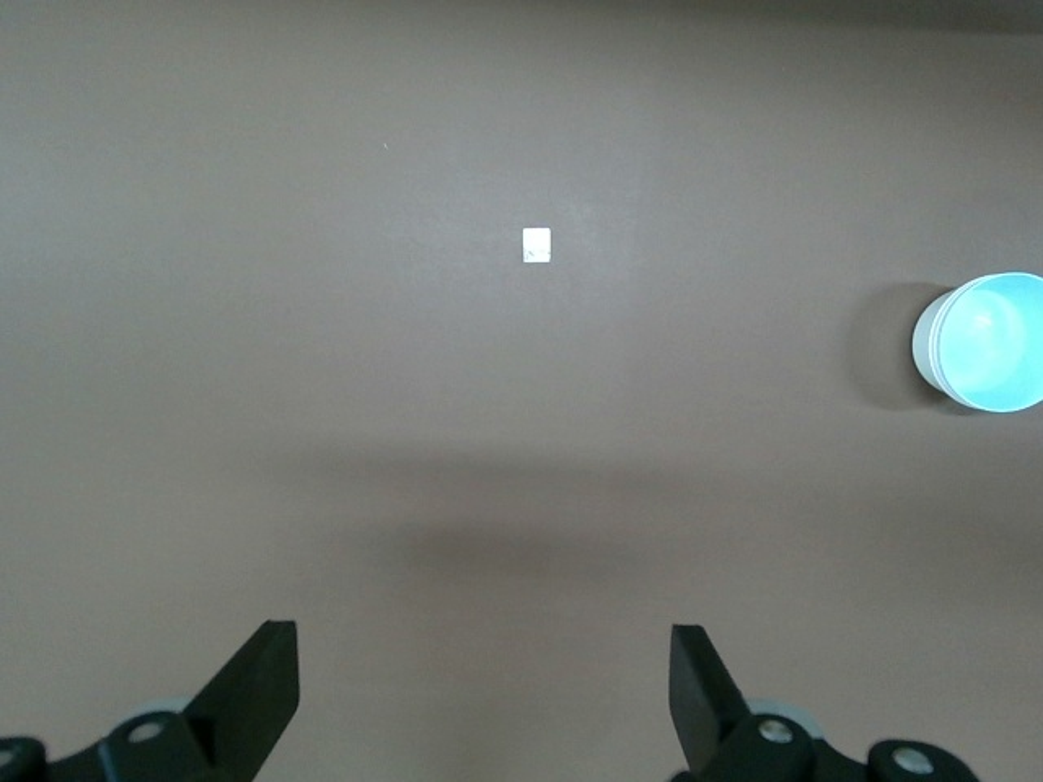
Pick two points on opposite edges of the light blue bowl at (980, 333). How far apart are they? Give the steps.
True size ≈ 11.2 cm
Edge pixels: (977, 279), (977, 408)
Apparent size = 408 - 279 = 129 px
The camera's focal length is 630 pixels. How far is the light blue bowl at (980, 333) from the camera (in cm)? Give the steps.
Depth = focal length · true size / apparent size = 630 · 11.2 / 129 = 54.7 cm
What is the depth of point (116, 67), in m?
0.55
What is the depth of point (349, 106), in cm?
56.0
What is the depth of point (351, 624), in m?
0.61
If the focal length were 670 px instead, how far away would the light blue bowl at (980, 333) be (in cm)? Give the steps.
Depth = focal length · true size / apparent size = 670 · 11.2 / 129 = 58.2 cm
